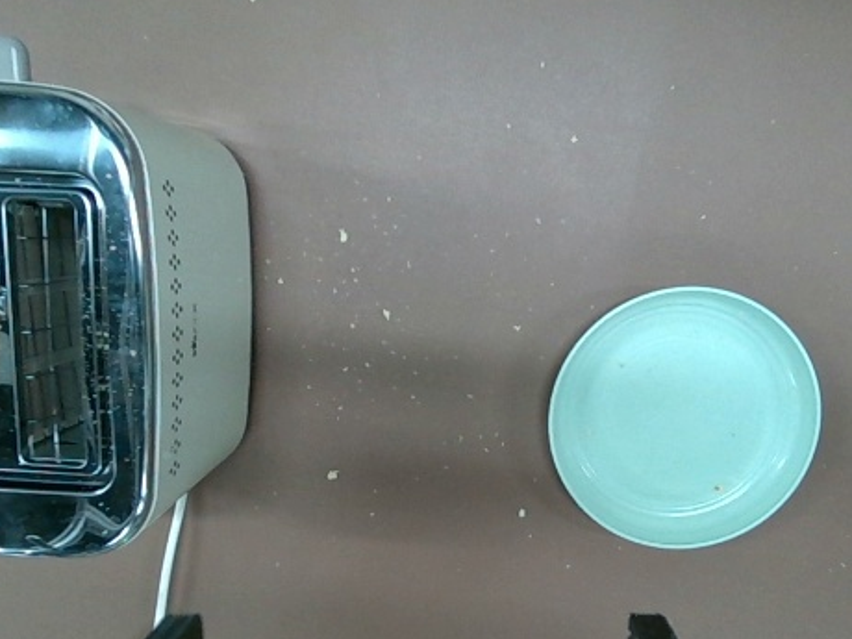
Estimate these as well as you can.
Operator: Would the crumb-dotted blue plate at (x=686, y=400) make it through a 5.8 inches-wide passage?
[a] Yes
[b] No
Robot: [b]
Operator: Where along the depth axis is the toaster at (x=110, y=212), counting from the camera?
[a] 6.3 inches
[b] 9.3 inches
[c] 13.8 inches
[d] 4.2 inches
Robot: [c]
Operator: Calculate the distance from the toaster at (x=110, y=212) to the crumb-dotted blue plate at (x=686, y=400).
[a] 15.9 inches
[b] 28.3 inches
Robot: [a]
